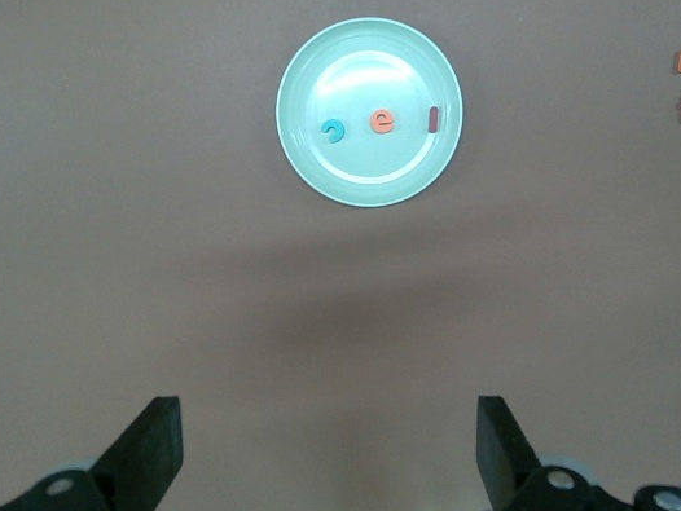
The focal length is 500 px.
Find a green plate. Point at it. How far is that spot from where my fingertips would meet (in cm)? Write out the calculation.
Where the fingertips would meet: at (331, 407), depth ≈ 16.4 cm
Green plate: at (368, 111), depth ≈ 54.8 cm
Ahead = object depth − fingertip depth = 54.8 − 16.4 = 38.4 cm
Right of the fingertips ≈ 1.7 cm
Down from the fingertips ≈ -17.8 cm
Distance = √(ahead² + right² + down²) = √(38.4² + 1.7² + (-17.8)²) = 42.4 cm
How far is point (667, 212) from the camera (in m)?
0.58
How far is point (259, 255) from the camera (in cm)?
58.1
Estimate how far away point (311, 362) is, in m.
0.60
